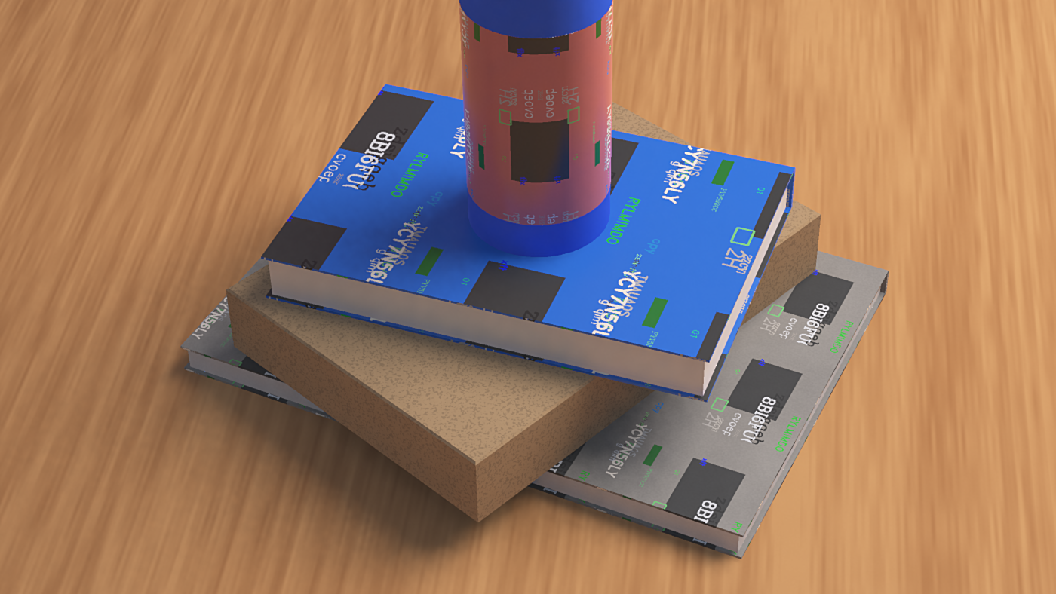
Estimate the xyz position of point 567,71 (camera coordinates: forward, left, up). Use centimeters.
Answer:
(71.1, -1.4, 7.7)

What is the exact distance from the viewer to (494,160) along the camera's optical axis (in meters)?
0.740

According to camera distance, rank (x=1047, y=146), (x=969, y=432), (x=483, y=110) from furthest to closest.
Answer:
(x=1047, y=146) > (x=969, y=432) > (x=483, y=110)

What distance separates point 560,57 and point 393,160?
12.3cm

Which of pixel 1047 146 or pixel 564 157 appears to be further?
pixel 1047 146

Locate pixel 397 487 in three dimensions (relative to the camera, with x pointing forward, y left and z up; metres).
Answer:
(0.762, 0.048, -0.070)

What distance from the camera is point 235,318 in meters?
0.789

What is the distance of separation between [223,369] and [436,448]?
0.386 ft

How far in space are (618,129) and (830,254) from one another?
100 millimetres

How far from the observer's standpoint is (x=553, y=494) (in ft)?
2.485

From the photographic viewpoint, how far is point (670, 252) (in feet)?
2.505

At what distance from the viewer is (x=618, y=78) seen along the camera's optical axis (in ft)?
3.138

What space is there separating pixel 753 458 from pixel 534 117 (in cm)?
14.8

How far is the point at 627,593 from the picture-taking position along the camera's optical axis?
2.367ft

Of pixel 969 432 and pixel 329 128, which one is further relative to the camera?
pixel 329 128

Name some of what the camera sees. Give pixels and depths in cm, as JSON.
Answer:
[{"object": "book", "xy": [550, 310], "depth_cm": 74.0}]

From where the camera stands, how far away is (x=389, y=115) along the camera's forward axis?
0.831m

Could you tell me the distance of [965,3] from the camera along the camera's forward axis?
0.999m
